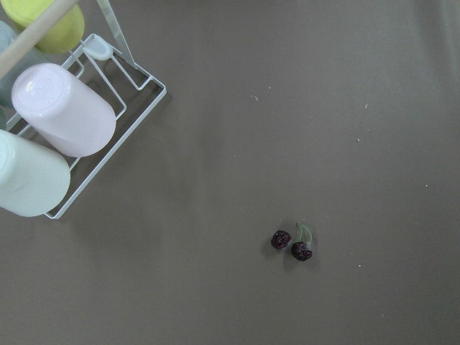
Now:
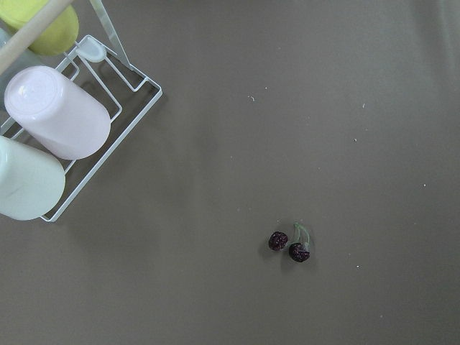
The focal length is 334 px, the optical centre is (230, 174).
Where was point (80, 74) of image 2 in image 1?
[85, 72]
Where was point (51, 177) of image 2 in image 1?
[56, 174]
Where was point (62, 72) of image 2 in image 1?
[68, 70]
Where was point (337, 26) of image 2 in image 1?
[340, 26]
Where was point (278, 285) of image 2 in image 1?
[280, 284]
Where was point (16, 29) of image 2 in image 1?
[23, 27]
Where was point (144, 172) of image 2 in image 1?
[148, 171]
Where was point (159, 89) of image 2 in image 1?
[163, 88]
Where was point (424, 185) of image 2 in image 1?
[426, 185]
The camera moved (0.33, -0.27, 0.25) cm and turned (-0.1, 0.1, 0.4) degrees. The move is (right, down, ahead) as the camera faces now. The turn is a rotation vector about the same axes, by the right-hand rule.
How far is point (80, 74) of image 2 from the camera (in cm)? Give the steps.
Match in image 1: (85, 72)
Lens distortion: small
Corrected for the turn = (85, 72) rotated by (0.1, -0.1, -0.4) degrees = (84, 72)
Disparity in x = 84 - 80 = 4 px, too small to triangulate
Estimated depth ≈ 46.1 cm
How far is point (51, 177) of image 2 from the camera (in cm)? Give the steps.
Match in image 1: (56, 174)
Lens distortion: small
Corrected for the turn = (56, 174) rotated by (0.1, -0.1, -0.4) degrees = (55, 175)
Disparity in x = 55 - 51 = 4 px, too small to triangulate
Estimated depth ≈ 33.5 cm
